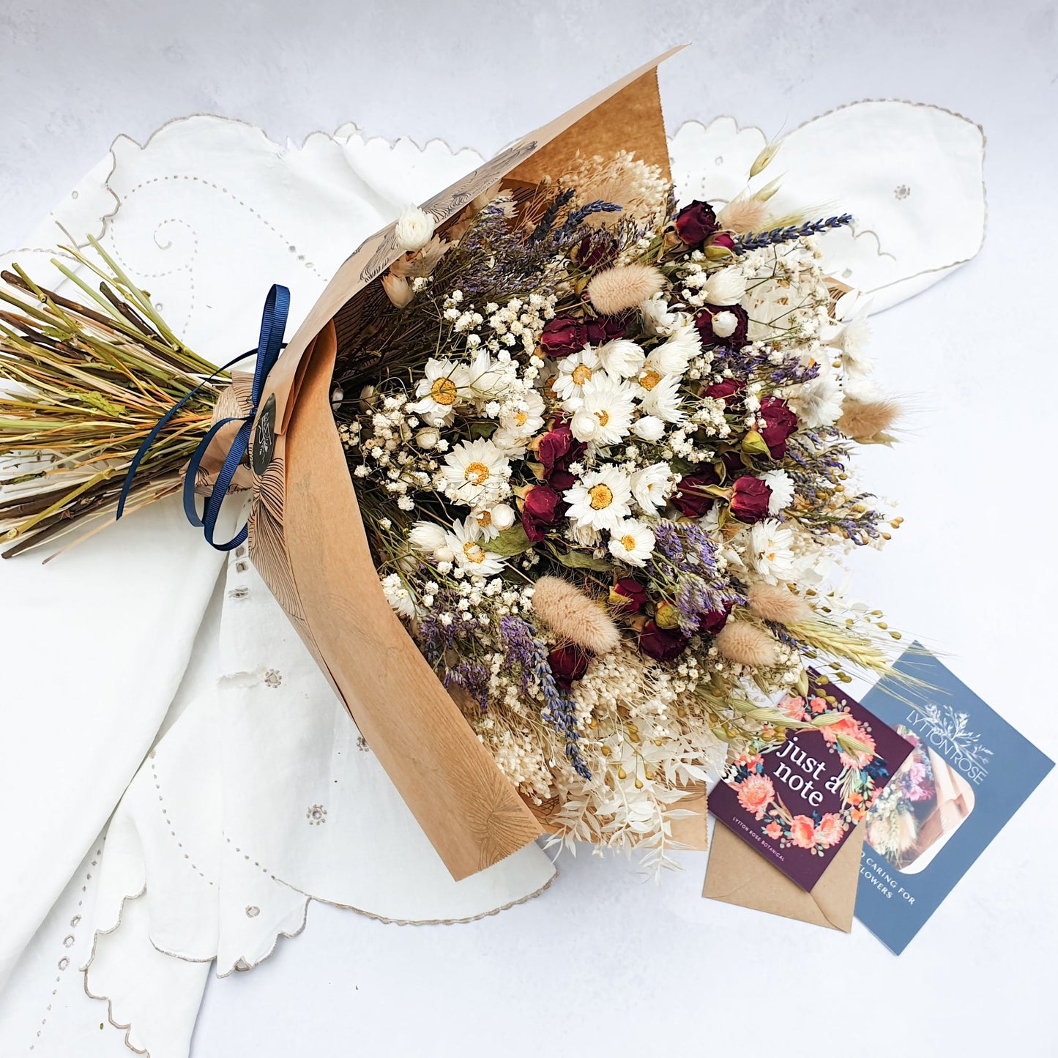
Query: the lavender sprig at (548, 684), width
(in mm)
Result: approximately 17mm
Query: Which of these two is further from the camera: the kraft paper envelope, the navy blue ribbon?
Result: the kraft paper envelope
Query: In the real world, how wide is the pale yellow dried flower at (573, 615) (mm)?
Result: approximately 24mm
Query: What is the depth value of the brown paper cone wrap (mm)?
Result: approximately 467mm
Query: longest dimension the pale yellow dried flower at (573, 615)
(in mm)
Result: approximately 51mm
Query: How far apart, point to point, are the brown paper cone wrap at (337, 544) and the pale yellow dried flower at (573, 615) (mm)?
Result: approximately 123mm
